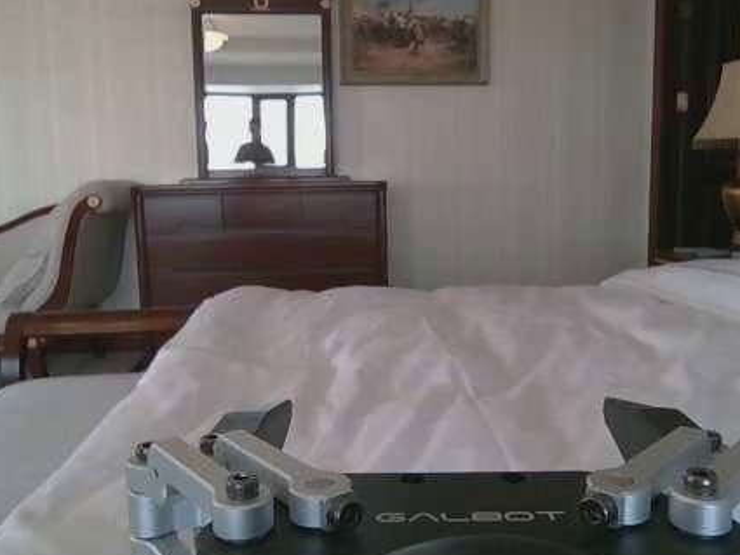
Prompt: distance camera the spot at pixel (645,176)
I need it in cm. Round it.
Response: I'd estimate 385 centimetres.

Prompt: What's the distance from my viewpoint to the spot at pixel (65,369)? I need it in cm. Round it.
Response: It's 315 centimetres away.

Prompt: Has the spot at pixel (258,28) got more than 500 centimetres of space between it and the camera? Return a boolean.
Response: false

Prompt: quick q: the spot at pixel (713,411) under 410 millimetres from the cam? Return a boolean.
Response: false

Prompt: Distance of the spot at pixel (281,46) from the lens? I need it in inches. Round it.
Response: About 140 inches from the camera.

